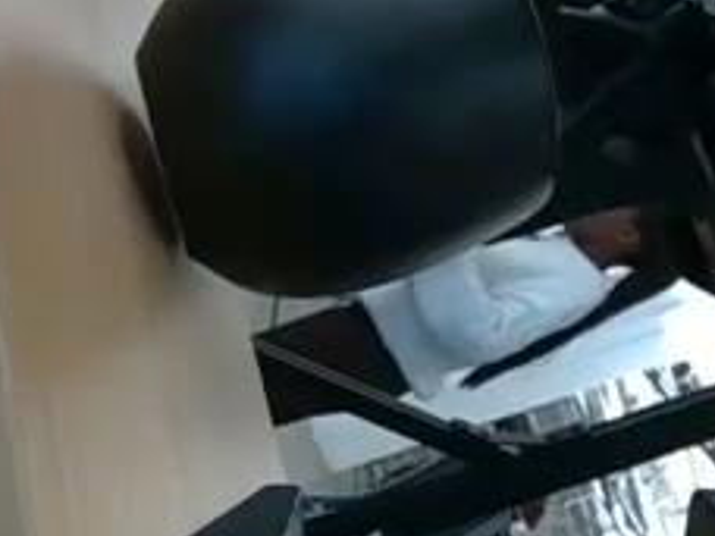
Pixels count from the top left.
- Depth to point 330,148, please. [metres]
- 0.242 metres
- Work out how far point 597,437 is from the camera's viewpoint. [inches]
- 30.2 inches
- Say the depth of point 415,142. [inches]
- 9.6 inches
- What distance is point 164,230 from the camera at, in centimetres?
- 29.8 centimetres
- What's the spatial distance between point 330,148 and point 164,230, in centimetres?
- 7.6 centimetres
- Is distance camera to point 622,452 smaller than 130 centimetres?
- yes
